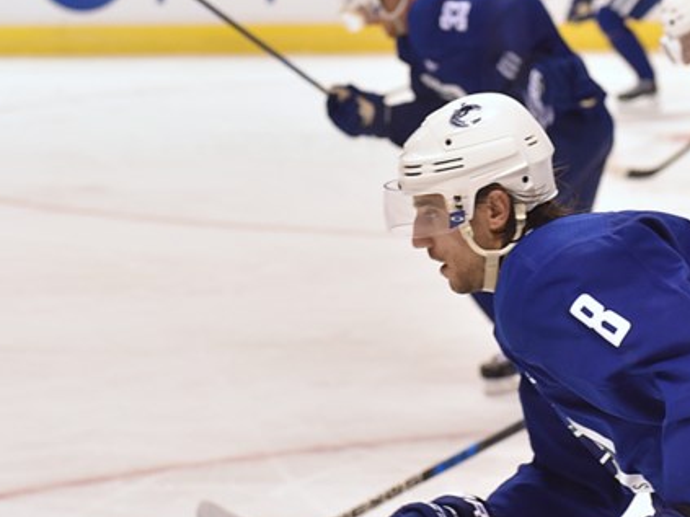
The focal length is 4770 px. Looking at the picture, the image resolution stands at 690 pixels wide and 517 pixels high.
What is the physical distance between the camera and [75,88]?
22.8 meters

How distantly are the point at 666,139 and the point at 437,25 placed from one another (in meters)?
8.74

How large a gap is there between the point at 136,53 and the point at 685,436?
21395 mm

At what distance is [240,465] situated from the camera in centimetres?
966

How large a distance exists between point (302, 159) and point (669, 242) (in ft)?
46.1

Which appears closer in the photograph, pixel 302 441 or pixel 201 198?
pixel 302 441

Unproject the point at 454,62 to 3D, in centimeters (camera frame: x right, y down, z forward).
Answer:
(26, -46, 1114)

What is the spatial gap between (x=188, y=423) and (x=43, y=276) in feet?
11.3

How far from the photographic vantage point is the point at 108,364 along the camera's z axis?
1151 centimetres

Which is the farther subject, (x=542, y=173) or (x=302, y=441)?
(x=302, y=441)

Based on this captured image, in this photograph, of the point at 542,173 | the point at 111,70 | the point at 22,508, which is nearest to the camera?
the point at 542,173

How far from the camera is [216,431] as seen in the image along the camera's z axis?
10221 millimetres

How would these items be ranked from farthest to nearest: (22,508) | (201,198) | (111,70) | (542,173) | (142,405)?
(111,70)
(201,198)
(142,405)
(22,508)
(542,173)

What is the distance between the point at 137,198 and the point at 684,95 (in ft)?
22.5

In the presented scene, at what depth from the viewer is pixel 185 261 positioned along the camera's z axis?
46.6 feet

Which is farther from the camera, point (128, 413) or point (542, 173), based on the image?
point (128, 413)

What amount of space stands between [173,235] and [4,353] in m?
3.32

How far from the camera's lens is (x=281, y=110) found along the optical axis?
842 inches

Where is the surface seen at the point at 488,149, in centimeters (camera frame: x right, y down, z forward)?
(14, -10, 450)

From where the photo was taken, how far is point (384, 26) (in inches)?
440

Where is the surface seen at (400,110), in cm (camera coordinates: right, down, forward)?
(13, -35, 1130)

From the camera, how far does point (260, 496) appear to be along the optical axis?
920 cm

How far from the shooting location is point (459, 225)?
4.55m
